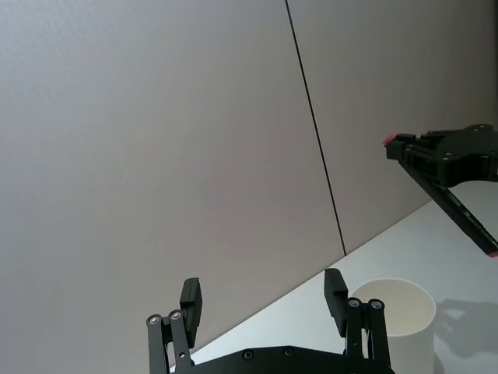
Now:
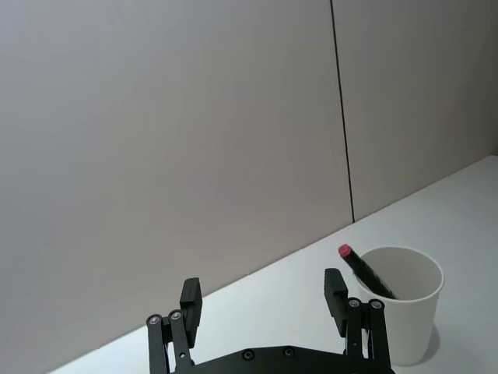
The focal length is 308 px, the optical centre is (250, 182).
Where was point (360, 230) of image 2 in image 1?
[353, 263]
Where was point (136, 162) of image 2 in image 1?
[126, 215]
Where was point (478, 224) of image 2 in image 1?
[465, 248]
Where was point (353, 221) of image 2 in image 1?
[345, 254]
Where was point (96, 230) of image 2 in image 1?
[87, 288]
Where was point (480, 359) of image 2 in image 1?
out of view
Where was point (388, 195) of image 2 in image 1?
[375, 226]
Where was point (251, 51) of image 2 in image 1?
[231, 102]
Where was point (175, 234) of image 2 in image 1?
[168, 284]
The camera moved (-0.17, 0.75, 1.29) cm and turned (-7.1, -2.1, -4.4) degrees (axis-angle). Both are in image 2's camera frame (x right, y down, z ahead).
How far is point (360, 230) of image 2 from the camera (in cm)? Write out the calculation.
Same point in image 1: (353, 263)
Lens distortion: small
With the camera's turn undone = (353, 263) rotated by (7.1, 2.1, 4.4) degrees = (358, 232)
Parallax in x = 358 − 360 = -2 px, too small to triangulate
Depth by eye ≈ 59.1 cm
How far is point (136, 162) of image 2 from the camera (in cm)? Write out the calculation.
Same point in image 1: (126, 215)
Lens distortion: small
With the camera's turn undone = (126, 215) rotated by (7.1, 2.1, 4.4) degrees = (139, 168)
Parallax in y = 168 − 162 = 6 px, too small to triangulate
Depth by eye ≈ 41.1 cm
